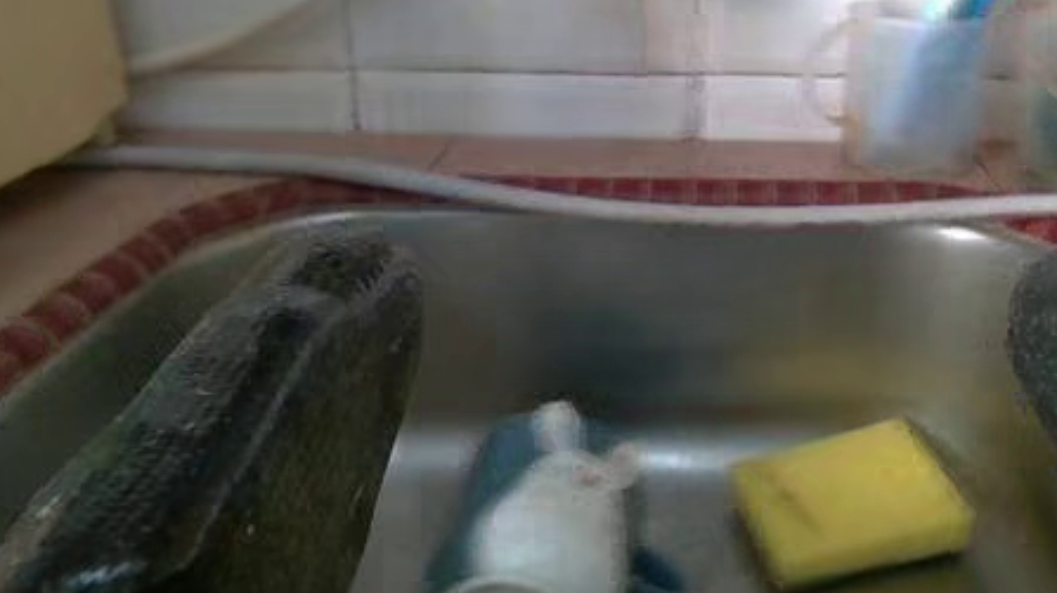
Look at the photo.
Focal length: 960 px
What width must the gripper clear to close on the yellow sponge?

6.6 cm

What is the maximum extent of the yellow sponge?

9.6 cm

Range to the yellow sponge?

43.9 cm

